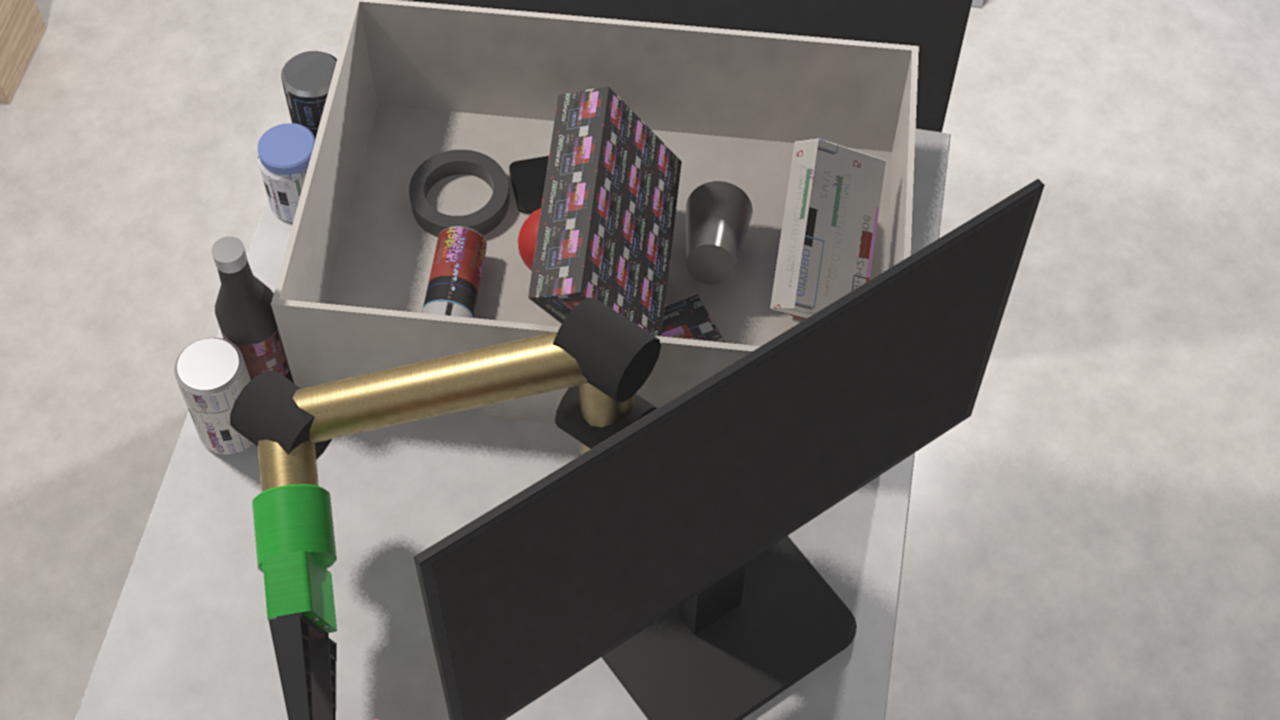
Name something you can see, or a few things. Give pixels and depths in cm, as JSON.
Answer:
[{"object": "jar", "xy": [285, 166], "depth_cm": 187.4}]

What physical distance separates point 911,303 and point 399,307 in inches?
26.85

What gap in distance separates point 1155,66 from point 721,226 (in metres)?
1.689

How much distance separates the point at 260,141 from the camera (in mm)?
1891

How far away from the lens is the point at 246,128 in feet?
10.358

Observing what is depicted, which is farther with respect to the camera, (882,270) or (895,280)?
(882,270)

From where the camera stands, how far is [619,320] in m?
1.518

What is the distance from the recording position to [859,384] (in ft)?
4.766

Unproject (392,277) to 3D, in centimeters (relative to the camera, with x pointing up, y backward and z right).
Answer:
(8.8, -191.4, -26.5)

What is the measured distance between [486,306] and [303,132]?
268 millimetres

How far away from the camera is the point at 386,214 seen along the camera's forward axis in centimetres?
196.0

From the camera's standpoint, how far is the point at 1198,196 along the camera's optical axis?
3092 mm

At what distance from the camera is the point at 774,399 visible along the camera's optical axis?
1.369 metres

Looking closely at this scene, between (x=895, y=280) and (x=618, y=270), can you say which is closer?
(x=895, y=280)

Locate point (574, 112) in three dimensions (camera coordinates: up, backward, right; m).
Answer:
(0.245, -1.768, -0.065)

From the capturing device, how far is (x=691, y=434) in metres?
1.322

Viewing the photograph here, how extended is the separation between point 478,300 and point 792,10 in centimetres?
63.0

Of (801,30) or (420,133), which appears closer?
(420,133)
